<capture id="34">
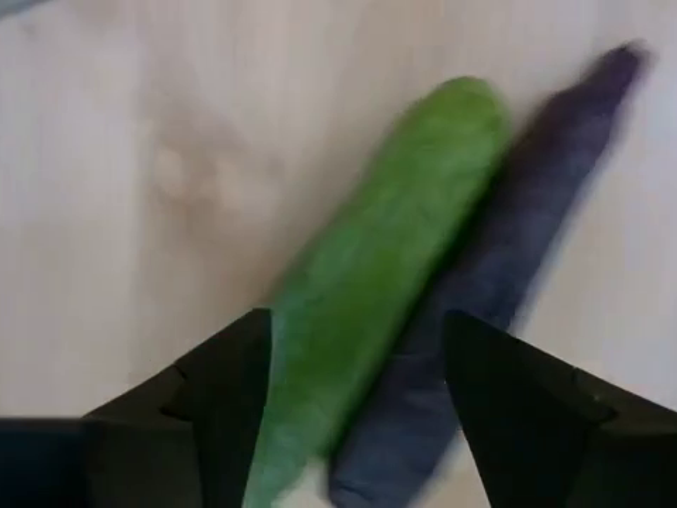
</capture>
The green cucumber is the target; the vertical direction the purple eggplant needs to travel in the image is up.
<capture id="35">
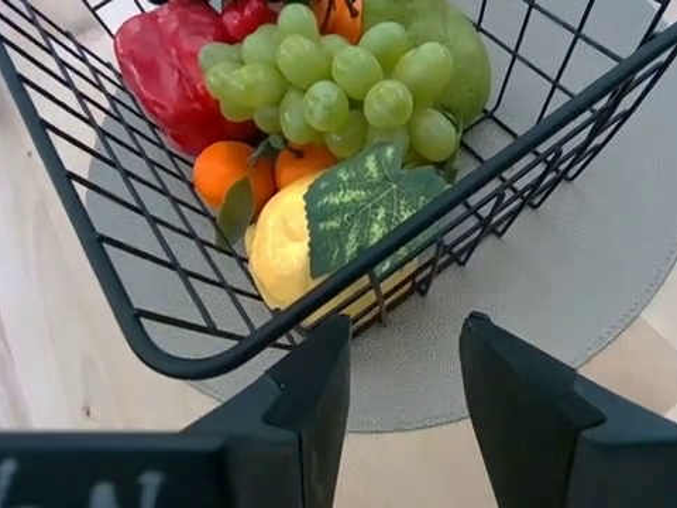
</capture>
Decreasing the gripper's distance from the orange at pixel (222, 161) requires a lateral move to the left.
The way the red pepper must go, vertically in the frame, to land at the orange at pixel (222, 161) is down.
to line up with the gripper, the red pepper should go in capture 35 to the right.
